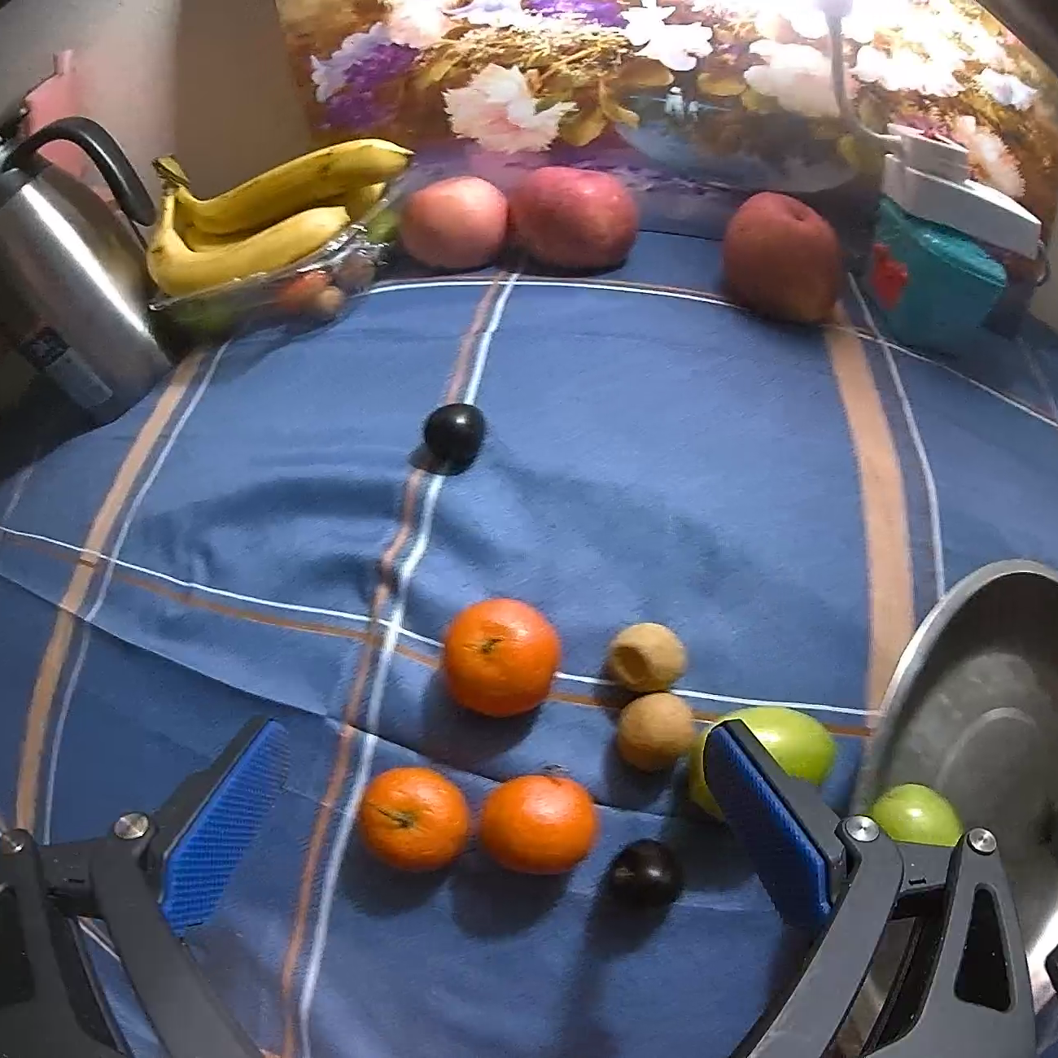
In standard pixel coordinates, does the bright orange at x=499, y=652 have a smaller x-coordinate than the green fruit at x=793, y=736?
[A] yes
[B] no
[A]
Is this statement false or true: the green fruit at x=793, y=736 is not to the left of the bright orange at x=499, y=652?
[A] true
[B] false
[A]
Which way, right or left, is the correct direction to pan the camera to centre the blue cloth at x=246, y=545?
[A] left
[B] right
[A]
